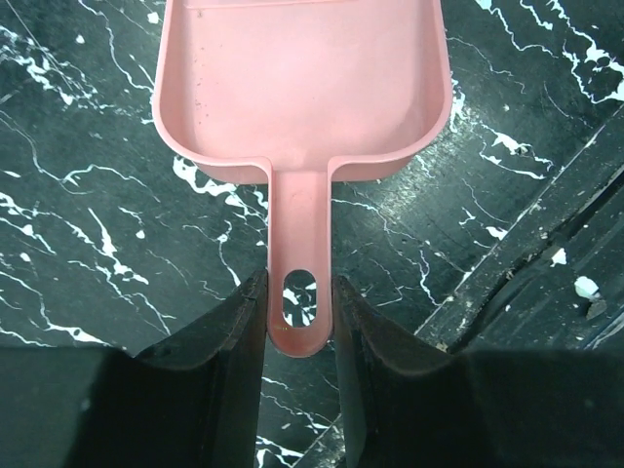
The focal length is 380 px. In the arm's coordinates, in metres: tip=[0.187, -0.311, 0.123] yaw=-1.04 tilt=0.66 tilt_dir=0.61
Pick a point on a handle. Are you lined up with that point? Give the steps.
Handle: pixel (299, 195)
Going straight down, the gripper lands at: (310, 229)
Gap right in the image ≈ -0.001 m
Gap up in the image ≈ 0.033 m
Image right, in the arm's axes = (cos(yaw), sin(yaw)) = (cos(-1.04), sin(-1.04)) = (0.506, -0.862)
Image up, in the arm's axes = (-sin(yaw), cos(yaw)) = (0.862, 0.506)
Move = gap right × image right + gap up × image up = -0.001 × (0.506, -0.862) + 0.033 × (0.862, 0.506) = (0.028, 0.018) m
Target = tip + move = (0.187, -0.311) + (0.028, 0.018) = (0.215, -0.293) m
Length of the move = √(0.028² + 0.018²) = 0.033 m
Lined up (within 0.02 m)? 0.033 ≥ 0.02, so no
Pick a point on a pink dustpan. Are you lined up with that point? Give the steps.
Pink dustpan: pixel (295, 95)
Going straight down, the gripper lands at: (310, 229)
Gap right in the image ≈ -0.005 m
Gap up in the image ≈ 0.076 m
Image right, in the arm's axes = (cos(yaw), sin(yaw)) = (cos(-1.04), sin(-1.04)) = (0.506, -0.862)
Image up, in the arm's axes = (-sin(yaw), cos(yaw)) = (0.862, 0.506)
Move = gap right × image right + gap up × image up = -0.005 × (0.506, -0.862) + 0.076 × (0.862, 0.506) = (0.063, 0.043) m
Target = tip + move = (0.187, -0.311) + (0.063, 0.043) = (0.250, -0.268) m
Length of the move = √(0.063² + 0.043²) = 0.076 m
Lined up (within 0.02 m)? 0.076 ≥ 0.02, so no
